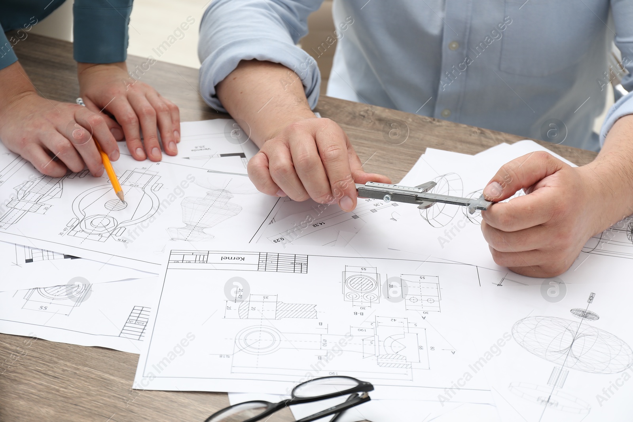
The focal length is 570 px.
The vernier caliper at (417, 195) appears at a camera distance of 58.2 cm.
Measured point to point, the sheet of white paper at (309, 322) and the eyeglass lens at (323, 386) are 6.4 cm apart.
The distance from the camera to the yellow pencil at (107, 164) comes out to 66.8 cm.
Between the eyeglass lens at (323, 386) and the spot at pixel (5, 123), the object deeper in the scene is the spot at pixel (5, 123).
